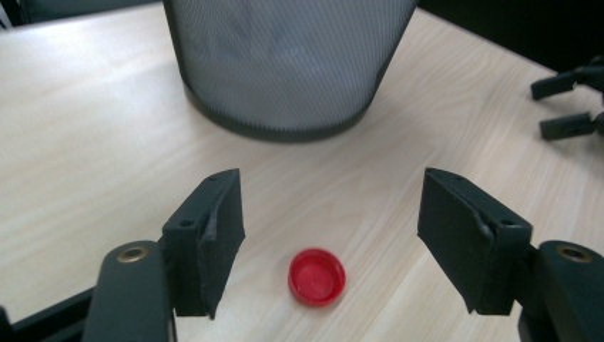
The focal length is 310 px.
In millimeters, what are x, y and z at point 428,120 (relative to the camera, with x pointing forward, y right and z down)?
(314, 130, -51)

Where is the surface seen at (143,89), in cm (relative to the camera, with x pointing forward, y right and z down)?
(27.2, -13.9, -7.2)

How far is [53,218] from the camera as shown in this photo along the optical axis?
18.2 centimetres

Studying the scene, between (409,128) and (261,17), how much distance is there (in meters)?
0.183

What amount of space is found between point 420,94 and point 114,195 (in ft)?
1.015

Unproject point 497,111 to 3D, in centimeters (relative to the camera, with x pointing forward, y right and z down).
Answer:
(34.9, 22.5, -6.7)

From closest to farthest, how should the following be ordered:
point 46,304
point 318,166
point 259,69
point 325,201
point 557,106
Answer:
1. point 46,304
2. point 259,69
3. point 325,201
4. point 318,166
5. point 557,106

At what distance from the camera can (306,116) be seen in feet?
0.780

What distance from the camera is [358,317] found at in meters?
0.174

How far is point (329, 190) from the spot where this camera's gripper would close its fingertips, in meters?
0.119

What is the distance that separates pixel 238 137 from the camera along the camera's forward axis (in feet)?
0.825

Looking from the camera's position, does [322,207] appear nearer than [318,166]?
Yes

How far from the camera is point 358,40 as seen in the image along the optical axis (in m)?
0.201

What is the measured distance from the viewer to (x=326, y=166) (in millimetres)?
248

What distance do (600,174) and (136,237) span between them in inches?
16.30

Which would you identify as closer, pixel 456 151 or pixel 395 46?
pixel 395 46

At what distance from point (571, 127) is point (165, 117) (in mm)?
381

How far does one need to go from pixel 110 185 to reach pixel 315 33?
0.165 meters

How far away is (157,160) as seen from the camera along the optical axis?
0.731ft

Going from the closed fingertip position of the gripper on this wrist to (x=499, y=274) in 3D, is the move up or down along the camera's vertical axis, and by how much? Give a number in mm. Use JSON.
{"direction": "down", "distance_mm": 17}

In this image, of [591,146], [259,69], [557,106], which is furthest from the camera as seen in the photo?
[557,106]

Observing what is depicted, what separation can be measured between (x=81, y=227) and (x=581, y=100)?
21.83 inches

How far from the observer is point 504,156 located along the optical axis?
0.297m

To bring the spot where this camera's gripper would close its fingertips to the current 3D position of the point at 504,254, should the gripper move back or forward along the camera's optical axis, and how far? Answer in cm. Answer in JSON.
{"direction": "back", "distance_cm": 4.3}

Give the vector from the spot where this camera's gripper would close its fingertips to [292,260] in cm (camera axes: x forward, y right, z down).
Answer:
(6.7, -1.5, 4.5)

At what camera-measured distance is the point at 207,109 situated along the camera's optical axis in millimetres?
250

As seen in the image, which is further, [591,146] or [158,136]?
[591,146]
